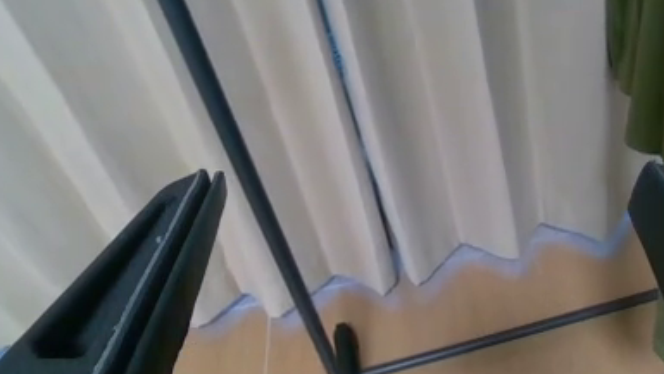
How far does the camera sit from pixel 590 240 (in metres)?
1.051

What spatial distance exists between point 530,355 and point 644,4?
58.3 centimetres

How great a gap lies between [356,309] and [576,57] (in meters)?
0.611

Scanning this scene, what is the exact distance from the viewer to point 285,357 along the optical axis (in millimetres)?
1044

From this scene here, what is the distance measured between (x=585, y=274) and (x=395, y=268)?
0.356 m

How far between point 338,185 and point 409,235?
0.510 feet

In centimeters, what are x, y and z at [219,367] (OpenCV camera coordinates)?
(-21.1, 34.4, 107.1)

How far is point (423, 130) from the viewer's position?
84.3cm

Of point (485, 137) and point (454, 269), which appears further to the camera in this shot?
point (454, 269)

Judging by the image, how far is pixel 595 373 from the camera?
86.4cm

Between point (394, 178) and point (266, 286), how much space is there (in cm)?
33.7

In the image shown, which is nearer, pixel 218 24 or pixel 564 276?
pixel 218 24

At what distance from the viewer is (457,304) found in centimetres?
103.4

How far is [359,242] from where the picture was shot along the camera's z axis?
944mm

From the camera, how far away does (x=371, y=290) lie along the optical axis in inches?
43.62

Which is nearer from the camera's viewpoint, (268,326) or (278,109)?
(278,109)

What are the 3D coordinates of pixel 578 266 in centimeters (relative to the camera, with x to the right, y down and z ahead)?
(46.8, 15.0, 101.8)

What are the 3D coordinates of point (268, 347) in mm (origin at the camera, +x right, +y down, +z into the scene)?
(-120, 307, 1075)

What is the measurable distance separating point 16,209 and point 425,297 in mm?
713

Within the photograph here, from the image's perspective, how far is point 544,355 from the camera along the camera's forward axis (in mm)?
908

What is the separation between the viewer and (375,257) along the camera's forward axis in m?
0.951
